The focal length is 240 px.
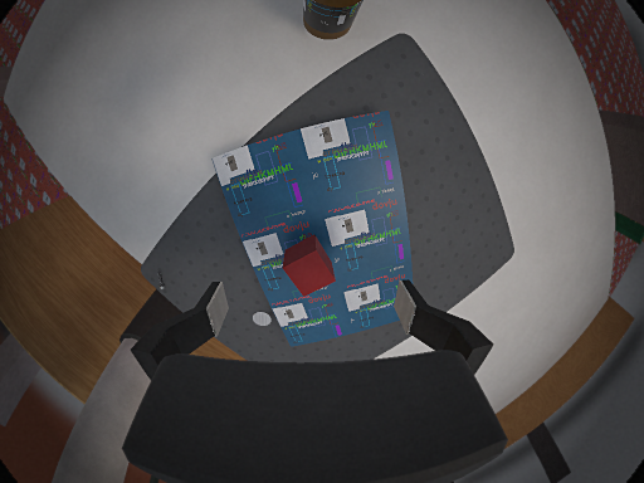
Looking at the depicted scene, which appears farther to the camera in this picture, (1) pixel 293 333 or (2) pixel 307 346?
(2) pixel 307 346

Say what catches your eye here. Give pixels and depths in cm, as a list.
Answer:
- coin (262, 318): 26.2 cm
- block (308, 266): 18.5 cm
- book (331, 204): 19.9 cm

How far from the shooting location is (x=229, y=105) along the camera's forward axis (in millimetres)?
174

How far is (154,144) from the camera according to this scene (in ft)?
0.58

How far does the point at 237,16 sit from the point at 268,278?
0.821 ft

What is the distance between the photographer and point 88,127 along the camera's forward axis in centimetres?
15.6

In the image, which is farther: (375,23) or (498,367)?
(498,367)

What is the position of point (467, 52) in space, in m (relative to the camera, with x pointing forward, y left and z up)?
(0.158, -0.146, 0.190)

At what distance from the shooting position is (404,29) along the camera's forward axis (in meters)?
0.15

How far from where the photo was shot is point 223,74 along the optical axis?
16.2cm

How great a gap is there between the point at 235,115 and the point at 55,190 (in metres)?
1.64

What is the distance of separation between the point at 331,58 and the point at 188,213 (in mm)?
193

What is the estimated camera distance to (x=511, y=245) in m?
0.25

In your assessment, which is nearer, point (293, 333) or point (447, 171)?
point (447, 171)

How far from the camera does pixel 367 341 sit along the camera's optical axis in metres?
0.29

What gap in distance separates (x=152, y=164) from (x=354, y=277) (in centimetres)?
22.8

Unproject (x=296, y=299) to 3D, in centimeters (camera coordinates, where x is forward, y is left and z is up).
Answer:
(23.6, 2.6, -5.9)

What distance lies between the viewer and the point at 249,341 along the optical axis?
0.28 m
